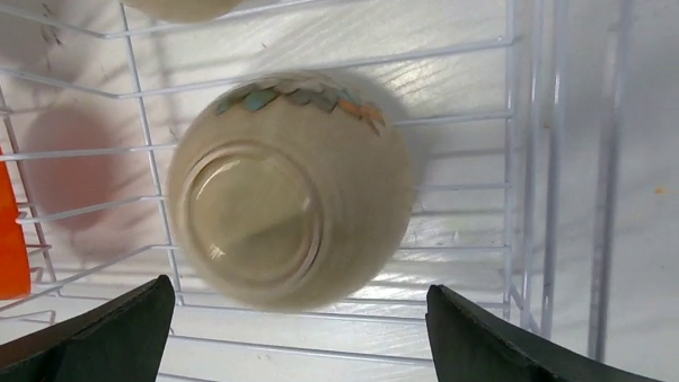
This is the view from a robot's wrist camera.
Input: Getting the dish rack at 500,259 to the beige bowl at 291,183 means moving it which way on screen, right or left?
Output: left
Input: In the displayed image, does the dish rack at 500,259 lie down or up relative to the beige bowl at 291,183?
Output: down
Input: Relative to where the beige bowl at 291,183 is, is the dish rack at 500,259 closer to the lens or farther from it?
Output: farther
